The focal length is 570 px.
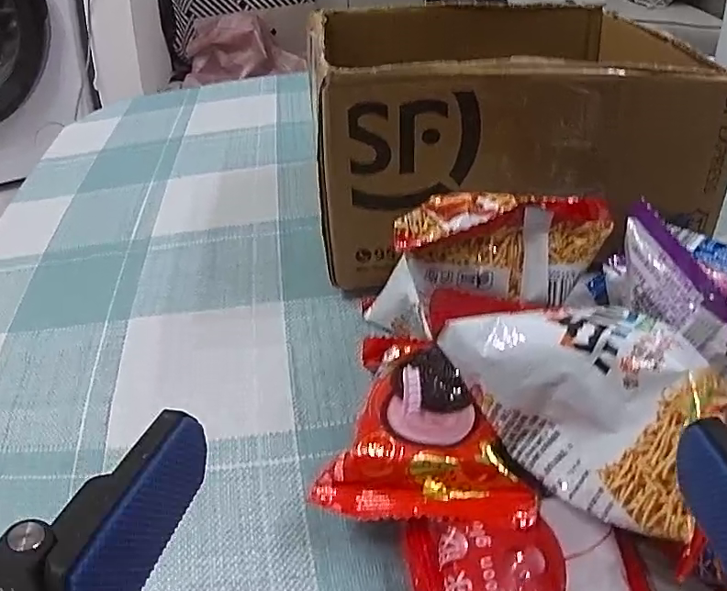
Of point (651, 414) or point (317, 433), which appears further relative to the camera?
point (317, 433)

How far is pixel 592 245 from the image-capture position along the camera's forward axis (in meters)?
0.189

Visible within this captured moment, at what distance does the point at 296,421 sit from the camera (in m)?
0.214

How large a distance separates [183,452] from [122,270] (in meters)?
0.224

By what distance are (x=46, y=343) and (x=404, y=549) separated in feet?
0.648

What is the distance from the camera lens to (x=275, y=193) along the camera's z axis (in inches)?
13.89

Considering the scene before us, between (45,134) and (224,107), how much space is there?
4.104 feet

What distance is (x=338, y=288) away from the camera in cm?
27.7

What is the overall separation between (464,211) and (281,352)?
4.11 inches

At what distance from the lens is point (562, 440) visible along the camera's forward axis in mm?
148

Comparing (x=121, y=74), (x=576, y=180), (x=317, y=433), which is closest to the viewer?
(x=317, y=433)

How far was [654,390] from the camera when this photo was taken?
134 millimetres

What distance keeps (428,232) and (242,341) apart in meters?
0.107

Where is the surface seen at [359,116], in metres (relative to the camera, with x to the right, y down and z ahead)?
(-0.003, -0.068, 0.207)

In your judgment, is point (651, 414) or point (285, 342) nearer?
point (651, 414)

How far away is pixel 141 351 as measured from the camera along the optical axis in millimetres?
247

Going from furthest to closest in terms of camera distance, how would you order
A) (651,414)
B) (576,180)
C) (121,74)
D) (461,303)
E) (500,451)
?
(121,74)
(576,180)
(461,303)
(500,451)
(651,414)

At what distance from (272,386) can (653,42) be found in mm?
282

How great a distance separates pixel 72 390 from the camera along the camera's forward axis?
0.746ft

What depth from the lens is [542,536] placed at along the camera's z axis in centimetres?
14.7

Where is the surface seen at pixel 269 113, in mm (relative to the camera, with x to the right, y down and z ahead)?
(-84, -155, 466)

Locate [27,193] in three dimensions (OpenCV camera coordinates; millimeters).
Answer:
(-268, -74, 384)

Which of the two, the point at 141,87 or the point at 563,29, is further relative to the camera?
the point at 141,87
